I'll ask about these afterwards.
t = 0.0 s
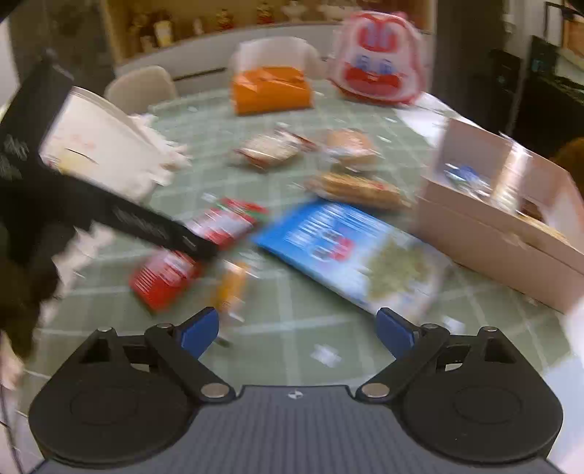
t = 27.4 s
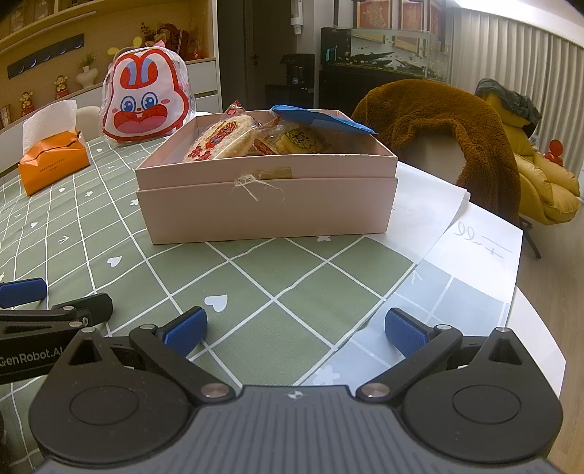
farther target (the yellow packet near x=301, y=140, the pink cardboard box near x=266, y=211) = yellow packet
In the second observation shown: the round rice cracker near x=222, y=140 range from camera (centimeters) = 21
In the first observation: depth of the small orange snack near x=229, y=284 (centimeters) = 20
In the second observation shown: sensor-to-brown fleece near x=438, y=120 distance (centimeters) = 52
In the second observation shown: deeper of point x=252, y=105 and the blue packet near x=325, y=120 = point x=252, y=105
